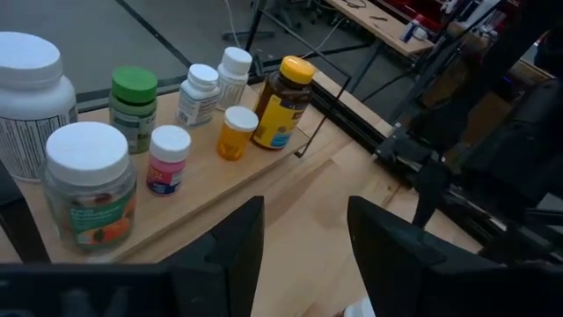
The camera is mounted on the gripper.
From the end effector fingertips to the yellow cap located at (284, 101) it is 29.2 centimetres.
